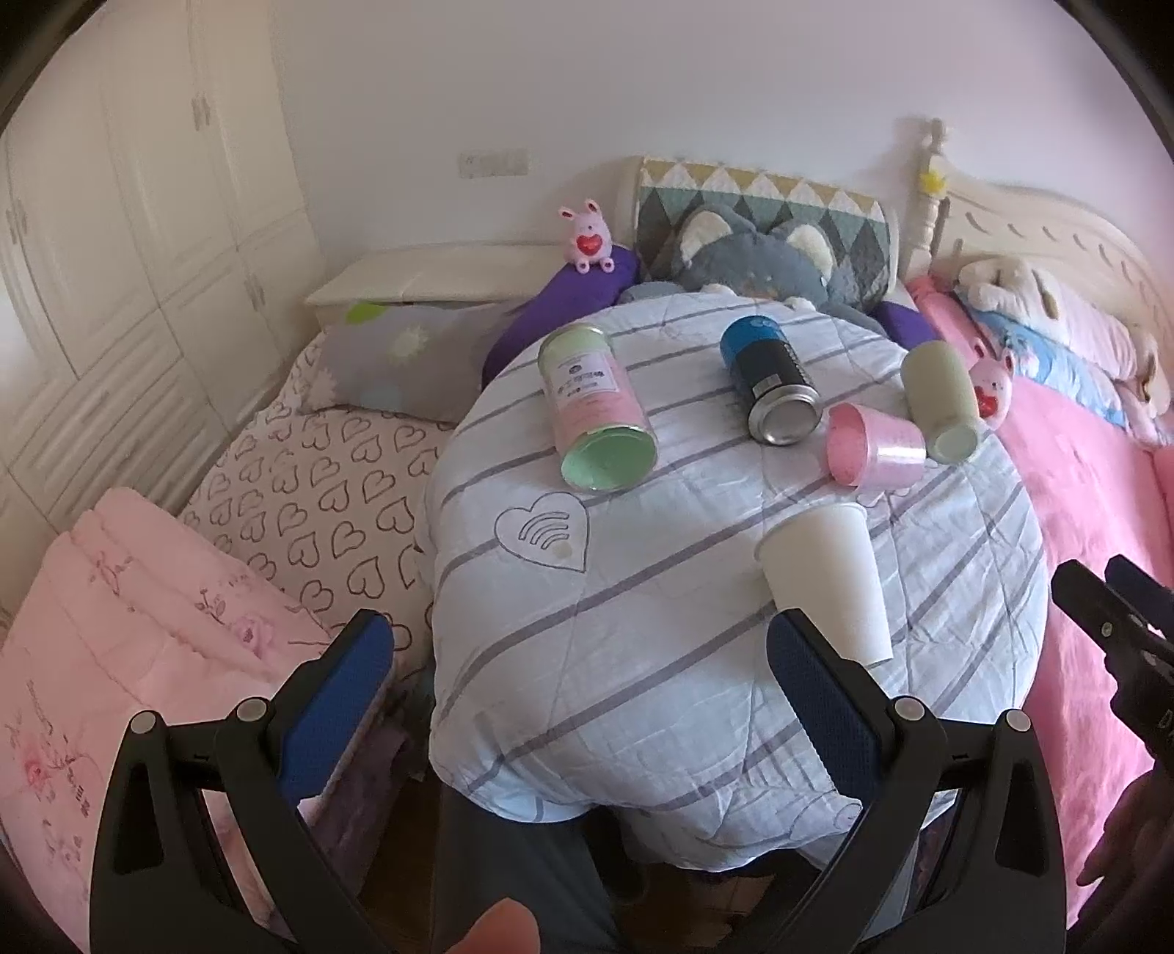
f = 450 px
Does nudging the pink cup at [874, 445] toward the left edge of the picture mean closing in on the pink-and-green canister sideways? Format: JSON -> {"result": "yes"}
Going to the white paper cup at [830, 573] after the pink-and-green canister, would the gripper head right or left? Format: JSON -> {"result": "right"}
